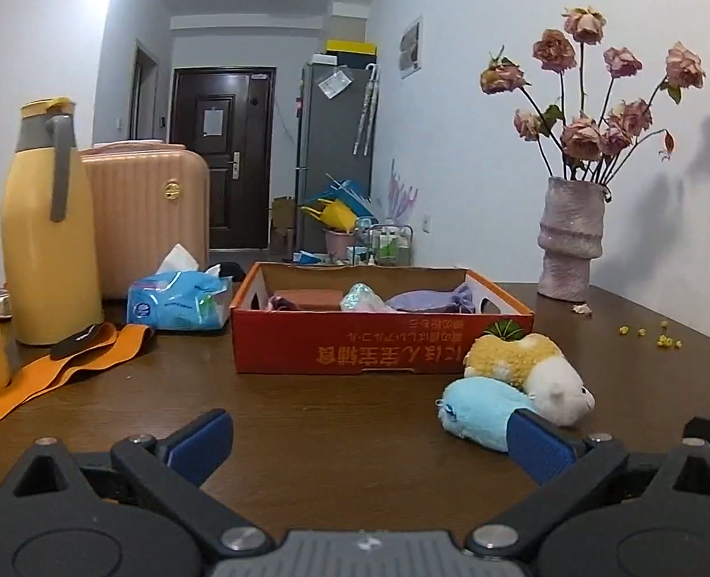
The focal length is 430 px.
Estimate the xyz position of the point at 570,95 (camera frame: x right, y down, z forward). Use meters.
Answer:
(0.587, -0.542, 0.998)

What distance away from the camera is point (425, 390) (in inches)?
16.43

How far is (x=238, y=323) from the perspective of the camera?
0.411 meters

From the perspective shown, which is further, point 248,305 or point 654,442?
point 248,305

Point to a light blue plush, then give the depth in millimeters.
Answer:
(480, 409), 324 millimeters

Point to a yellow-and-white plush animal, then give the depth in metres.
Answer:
[532,369], 0.381 metres

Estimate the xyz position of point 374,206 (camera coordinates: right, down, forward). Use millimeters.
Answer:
(138, -588, 3051)

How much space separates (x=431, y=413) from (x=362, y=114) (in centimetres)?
302.4

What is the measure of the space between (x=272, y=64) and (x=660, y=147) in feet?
14.690

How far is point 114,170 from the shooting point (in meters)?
0.551

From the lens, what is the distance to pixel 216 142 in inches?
174.66

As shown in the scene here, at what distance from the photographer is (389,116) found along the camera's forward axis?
2737mm

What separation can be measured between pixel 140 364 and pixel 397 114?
2487 mm

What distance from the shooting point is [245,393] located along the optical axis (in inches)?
15.48

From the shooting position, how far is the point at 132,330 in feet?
1.549

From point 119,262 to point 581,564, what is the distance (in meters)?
0.671

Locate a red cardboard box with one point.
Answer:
[374,346]

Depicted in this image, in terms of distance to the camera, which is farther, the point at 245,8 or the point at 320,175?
the point at 245,8

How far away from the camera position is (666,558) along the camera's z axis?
41 millimetres

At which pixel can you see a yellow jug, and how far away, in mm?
(47,233), 415 mm

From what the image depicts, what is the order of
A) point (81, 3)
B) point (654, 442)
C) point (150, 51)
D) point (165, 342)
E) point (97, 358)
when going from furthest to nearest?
1. point (150, 51)
2. point (81, 3)
3. point (165, 342)
4. point (97, 358)
5. point (654, 442)
